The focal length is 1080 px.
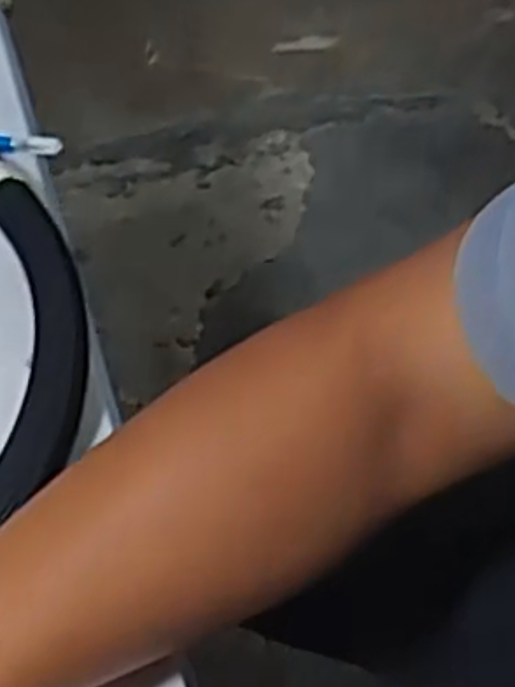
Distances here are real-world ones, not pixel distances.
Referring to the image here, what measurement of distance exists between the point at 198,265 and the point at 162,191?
0.483 feet

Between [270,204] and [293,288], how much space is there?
0.418 ft

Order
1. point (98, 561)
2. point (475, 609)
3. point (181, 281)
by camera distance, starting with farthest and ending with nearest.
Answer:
point (181, 281) > point (475, 609) > point (98, 561)

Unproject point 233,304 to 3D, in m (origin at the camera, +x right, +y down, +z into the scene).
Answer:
(-0.029, -0.047, 1.355)

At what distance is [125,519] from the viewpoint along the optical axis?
36.8 cm

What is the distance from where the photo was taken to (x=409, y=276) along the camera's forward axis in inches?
15.85

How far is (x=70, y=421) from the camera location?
47.7 cm

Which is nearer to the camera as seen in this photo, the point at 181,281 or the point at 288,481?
the point at 288,481

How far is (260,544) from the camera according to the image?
0.384 meters

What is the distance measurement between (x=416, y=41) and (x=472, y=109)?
0.461ft

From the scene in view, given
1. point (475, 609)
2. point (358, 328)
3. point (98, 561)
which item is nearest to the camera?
point (98, 561)

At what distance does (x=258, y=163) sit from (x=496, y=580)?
933mm

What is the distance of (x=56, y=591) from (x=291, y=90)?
4.056 ft

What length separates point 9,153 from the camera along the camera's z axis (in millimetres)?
556

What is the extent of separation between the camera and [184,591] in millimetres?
373

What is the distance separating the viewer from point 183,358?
132.7cm

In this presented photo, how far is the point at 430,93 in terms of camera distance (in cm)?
148.9

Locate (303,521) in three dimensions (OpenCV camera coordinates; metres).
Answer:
(0.017, 0.065, 0.391)

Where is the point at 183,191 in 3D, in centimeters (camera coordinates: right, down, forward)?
(-9.6, -19.4, 144.7)

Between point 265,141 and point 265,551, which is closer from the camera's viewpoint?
point 265,551

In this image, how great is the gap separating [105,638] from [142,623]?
14 mm

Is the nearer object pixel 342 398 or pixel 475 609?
pixel 342 398

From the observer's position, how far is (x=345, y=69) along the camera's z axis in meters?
1.514
